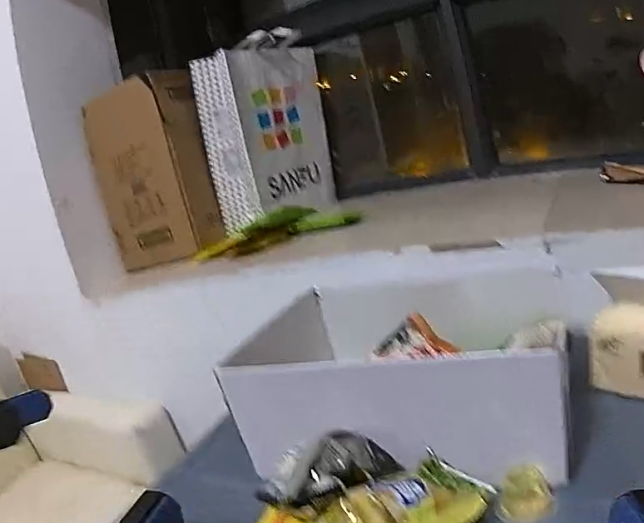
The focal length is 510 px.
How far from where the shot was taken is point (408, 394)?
14.10 inches

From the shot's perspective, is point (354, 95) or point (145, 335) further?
point (354, 95)

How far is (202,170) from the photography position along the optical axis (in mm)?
1034

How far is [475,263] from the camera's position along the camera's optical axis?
0.596 metres

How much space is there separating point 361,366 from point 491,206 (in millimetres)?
501

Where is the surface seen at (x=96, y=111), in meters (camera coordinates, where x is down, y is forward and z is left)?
(-0.336, 0.997, 0.485)

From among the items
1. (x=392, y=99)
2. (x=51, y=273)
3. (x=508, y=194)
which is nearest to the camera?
(x=508, y=194)

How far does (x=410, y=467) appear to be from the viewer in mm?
381

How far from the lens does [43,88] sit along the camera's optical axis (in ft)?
3.149

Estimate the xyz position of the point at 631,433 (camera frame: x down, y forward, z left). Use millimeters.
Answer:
(139, 357, -261)

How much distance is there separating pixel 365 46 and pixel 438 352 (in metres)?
0.902

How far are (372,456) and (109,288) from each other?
0.841 metres

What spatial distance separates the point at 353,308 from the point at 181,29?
112.8 cm

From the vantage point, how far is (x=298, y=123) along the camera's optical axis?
1164 mm

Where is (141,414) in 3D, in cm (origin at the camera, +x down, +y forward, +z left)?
(29.8, 97.2, 37.9)

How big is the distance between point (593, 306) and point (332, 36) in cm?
92.4

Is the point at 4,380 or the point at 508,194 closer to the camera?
the point at 508,194

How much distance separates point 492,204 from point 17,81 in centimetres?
99.0

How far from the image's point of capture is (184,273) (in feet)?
2.979

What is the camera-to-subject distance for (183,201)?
990 mm

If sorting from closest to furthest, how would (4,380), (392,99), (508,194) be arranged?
(508,194)
(392,99)
(4,380)

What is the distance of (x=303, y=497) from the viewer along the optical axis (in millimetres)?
322

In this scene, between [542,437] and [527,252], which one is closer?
[542,437]
